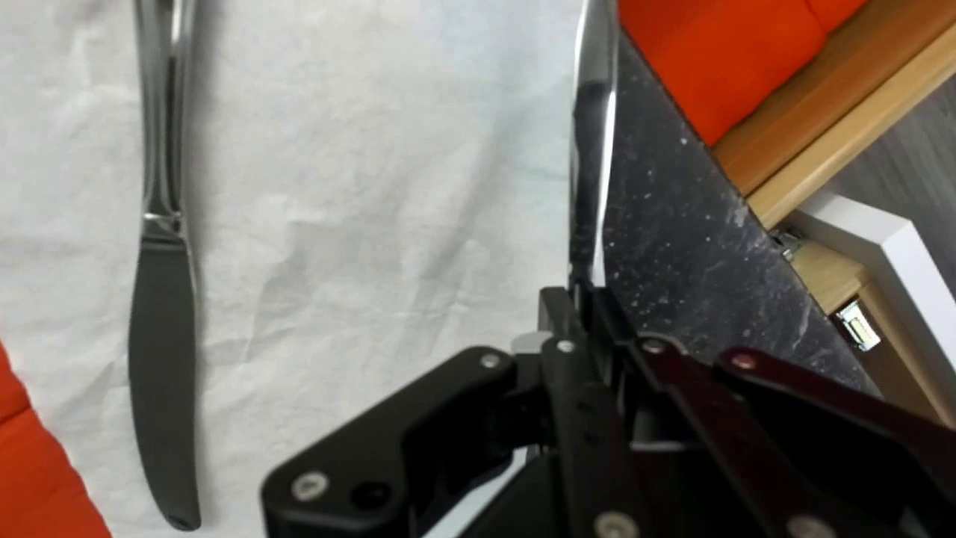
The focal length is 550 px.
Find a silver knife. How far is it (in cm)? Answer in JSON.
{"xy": [599, 27], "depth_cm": 14.8}
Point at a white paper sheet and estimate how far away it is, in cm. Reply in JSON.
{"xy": [383, 105], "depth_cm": 16.9}
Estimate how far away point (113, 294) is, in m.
0.18
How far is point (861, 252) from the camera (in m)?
0.31
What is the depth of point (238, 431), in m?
0.20
